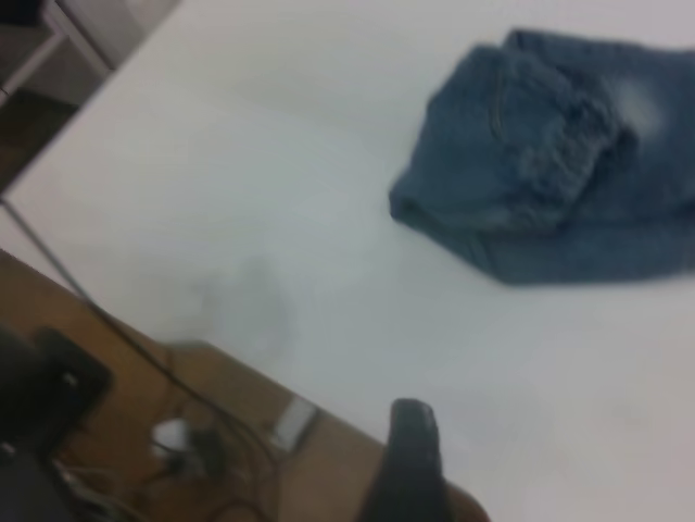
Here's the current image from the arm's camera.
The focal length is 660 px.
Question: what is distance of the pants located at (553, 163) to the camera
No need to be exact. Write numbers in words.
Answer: Sixty centimetres.

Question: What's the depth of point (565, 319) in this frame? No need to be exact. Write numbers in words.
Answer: Fifty-nine centimetres.

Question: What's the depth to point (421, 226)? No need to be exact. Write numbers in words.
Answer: Sixty-six centimetres.

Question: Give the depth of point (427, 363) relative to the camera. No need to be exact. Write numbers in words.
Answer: Sixty-one centimetres.

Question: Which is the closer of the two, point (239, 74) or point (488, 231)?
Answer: Point (488, 231).

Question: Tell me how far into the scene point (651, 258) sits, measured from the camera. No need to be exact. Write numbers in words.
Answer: Fifty-eight centimetres.

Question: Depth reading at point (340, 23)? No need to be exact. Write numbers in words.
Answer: Eighty-seven centimetres.

